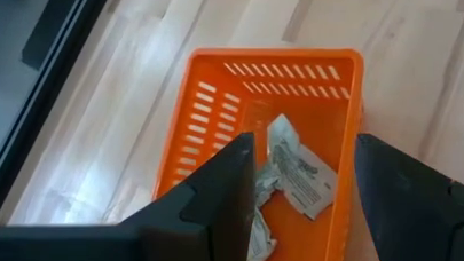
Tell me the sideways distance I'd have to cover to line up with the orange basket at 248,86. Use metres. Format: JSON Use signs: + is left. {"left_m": 0.028}
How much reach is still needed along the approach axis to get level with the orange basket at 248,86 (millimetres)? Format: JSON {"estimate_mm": 142}
